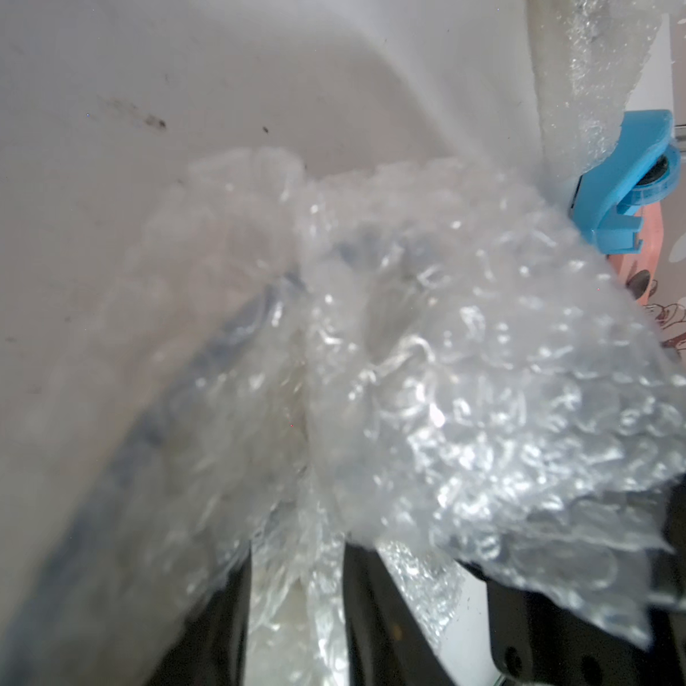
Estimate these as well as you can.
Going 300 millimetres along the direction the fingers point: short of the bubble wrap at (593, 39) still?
nope
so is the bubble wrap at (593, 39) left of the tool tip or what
nope
